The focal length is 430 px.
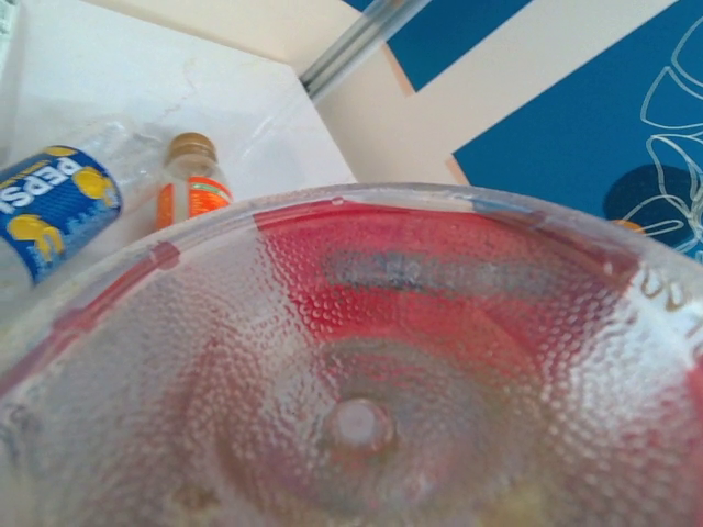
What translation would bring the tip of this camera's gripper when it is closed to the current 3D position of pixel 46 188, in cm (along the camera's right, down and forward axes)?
(-16.3, -7.4, 13.2)

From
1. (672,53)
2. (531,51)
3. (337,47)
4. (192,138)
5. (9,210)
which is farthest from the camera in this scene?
(337,47)

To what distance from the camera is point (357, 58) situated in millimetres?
694

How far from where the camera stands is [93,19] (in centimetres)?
39.7

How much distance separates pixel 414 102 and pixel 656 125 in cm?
32.4

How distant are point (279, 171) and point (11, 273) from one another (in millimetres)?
338

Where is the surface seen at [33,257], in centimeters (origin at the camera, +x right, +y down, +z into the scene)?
(-15.8, -0.3, 21.2)

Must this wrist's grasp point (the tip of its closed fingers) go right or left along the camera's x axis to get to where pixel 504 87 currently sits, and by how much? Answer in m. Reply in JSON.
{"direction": "right", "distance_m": 0.215}

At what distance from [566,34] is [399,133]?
0.261m

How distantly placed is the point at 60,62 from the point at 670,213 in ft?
2.221

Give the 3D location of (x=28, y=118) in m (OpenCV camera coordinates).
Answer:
(-0.230, -0.103, 0.303)

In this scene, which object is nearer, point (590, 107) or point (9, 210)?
point (9, 210)

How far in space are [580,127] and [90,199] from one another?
57.9cm

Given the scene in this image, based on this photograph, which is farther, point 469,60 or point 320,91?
point 320,91

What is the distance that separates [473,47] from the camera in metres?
0.618

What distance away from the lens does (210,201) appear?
0.328 meters

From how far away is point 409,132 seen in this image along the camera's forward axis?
686 millimetres

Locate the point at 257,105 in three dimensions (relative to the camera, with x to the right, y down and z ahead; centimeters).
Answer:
(-12.0, -19.9, 54.5)

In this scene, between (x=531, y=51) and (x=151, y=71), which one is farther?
(x=531, y=51)

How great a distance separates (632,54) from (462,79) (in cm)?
21.1

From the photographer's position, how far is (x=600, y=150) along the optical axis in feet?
1.859

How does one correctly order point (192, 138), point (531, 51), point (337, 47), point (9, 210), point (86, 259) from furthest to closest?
point (337, 47) > point (531, 51) > point (192, 138) > point (86, 259) > point (9, 210)

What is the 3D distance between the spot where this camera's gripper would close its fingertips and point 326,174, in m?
0.531

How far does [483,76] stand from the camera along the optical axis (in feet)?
2.030

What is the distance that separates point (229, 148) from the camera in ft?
1.510

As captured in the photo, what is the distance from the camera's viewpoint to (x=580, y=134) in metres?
0.574
